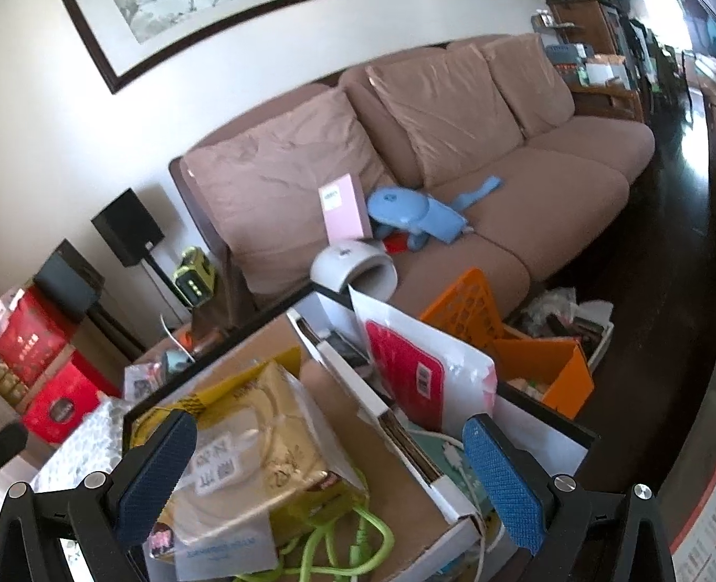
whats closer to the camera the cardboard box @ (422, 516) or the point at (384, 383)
The cardboard box @ (422, 516) is the nearer one.

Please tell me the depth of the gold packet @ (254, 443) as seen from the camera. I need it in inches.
6.1 in or so.

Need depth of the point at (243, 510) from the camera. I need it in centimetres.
12.7 cm from the camera.

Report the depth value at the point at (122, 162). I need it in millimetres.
864 mm from the camera.

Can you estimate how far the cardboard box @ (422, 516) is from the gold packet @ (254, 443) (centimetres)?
Roughly 11.2 cm in a straight line.

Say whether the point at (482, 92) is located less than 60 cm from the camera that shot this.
no

